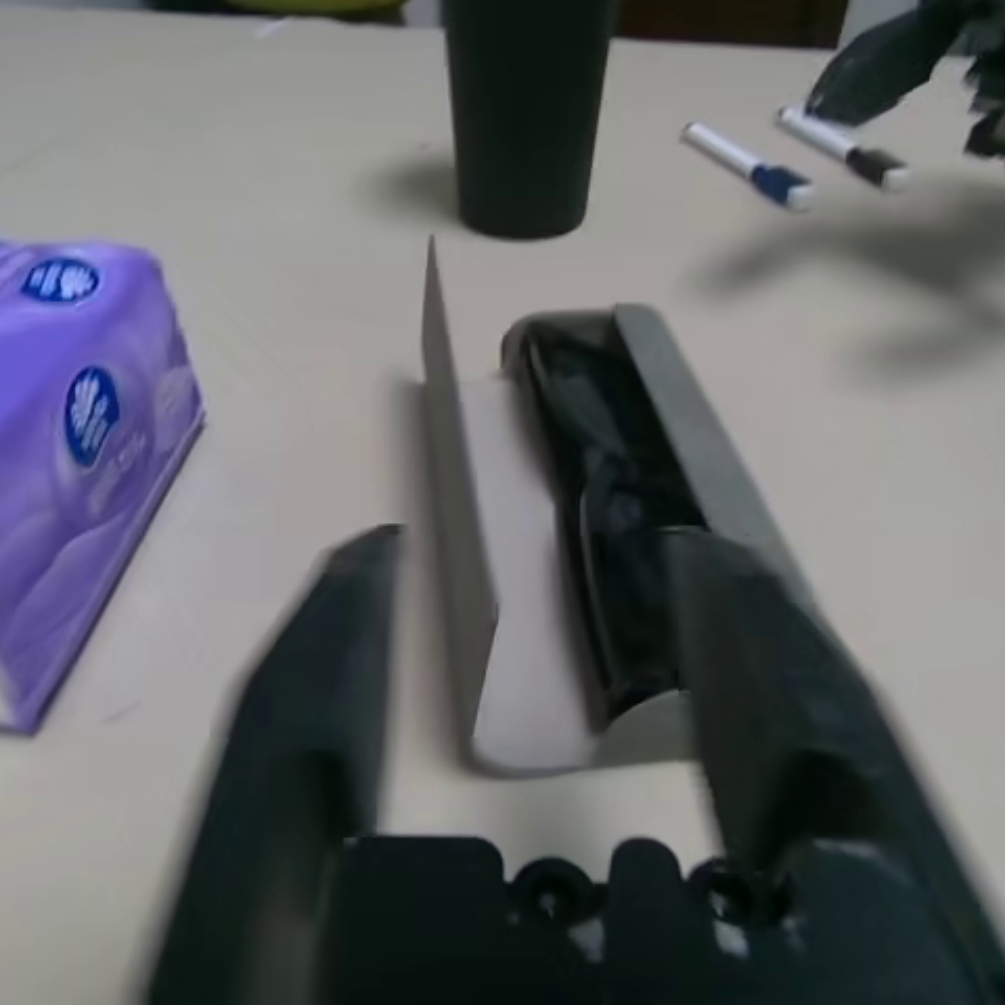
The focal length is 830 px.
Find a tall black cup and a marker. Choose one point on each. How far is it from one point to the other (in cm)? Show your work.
Tall black cup: pixel (526, 57), depth ≈ 31.6 cm
Marker: pixel (777, 183), depth ≈ 40.1 cm
Gap in the image plane ≈ 12.9 cm
Depth gap = 40.1 - 31.6 = 8.5 cm
Total distance = √(gap in the image plane² + depth gap²) = √(12.9² + 8.5²) = 15.4 cm
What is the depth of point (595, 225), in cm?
38.4
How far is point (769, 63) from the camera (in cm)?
59.0
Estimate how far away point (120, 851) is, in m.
0.165
